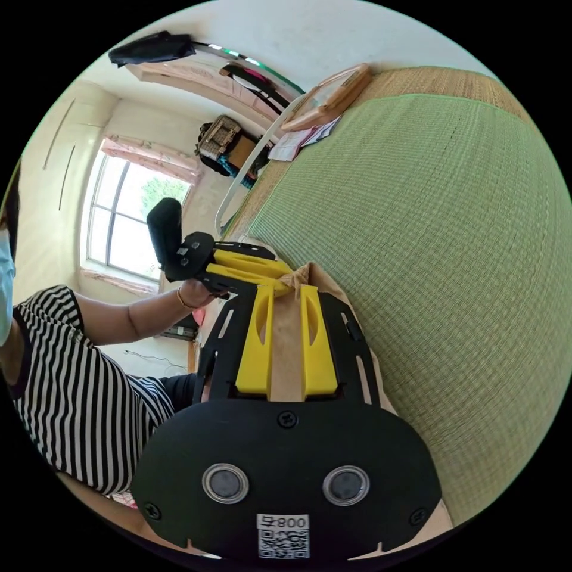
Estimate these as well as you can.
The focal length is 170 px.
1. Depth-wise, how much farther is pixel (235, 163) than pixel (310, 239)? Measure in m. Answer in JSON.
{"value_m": 1.316}
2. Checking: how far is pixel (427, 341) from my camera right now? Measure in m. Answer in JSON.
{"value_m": 0.121}
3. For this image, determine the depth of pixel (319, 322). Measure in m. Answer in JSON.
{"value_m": 0.088}
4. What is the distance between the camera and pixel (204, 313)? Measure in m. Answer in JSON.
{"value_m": 2.720}
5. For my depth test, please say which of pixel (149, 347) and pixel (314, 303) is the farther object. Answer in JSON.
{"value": "pixel (149, 347)"}
